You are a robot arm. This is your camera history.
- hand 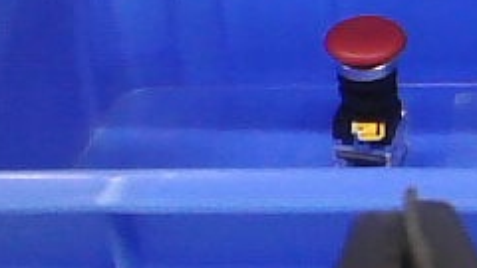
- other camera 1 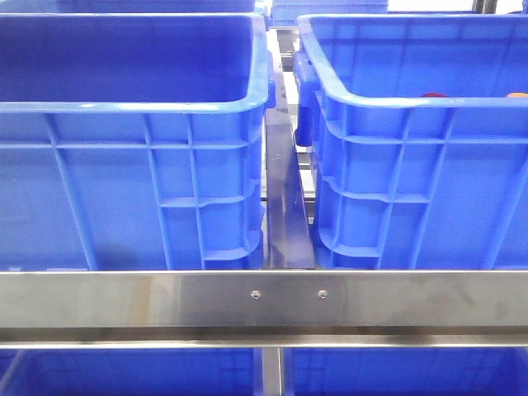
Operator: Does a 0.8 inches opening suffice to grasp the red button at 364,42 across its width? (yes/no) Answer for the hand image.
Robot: No.
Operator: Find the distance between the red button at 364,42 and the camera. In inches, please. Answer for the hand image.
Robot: 17.9 inches.
